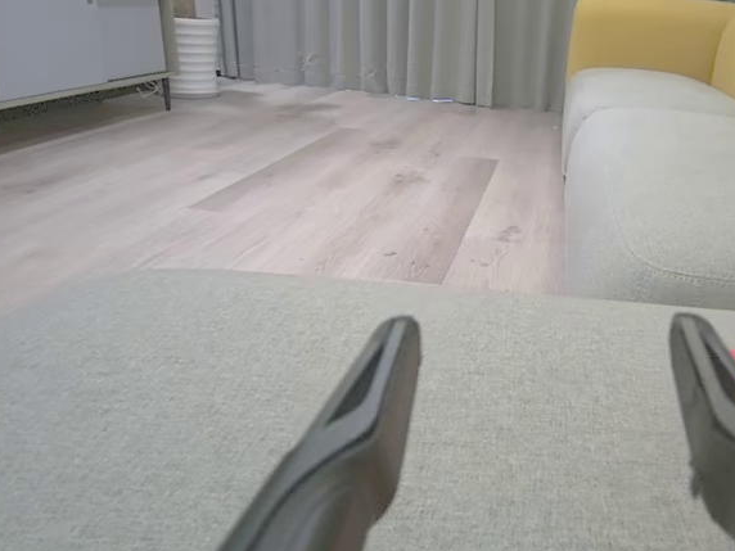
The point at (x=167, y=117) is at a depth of 2.87 m.
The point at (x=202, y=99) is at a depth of 3.31 m.
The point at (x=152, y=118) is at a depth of 2.85 m.
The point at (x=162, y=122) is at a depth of 2.77 m.
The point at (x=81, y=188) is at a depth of 1.94 m.
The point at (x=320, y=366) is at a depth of 0.35 m.
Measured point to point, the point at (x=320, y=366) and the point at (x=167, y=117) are 2.72 m apart.
